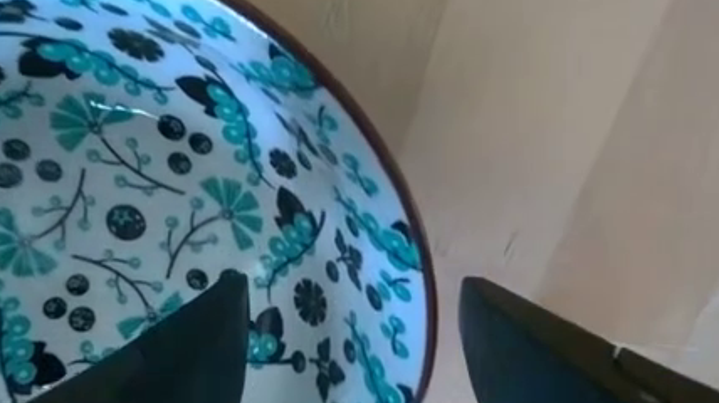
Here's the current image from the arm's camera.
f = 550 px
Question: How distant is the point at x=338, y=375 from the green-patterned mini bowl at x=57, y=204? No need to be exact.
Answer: 8 cm

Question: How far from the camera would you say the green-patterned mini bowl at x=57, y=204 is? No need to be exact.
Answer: 13 cm

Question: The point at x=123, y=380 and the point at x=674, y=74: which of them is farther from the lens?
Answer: the point at x=674, y=74

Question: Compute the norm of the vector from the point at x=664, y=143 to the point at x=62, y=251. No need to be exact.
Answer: 16 cm

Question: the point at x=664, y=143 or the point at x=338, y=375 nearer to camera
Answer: the point at x=338, y=375

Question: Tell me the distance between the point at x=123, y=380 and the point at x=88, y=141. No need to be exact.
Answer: 8 cm

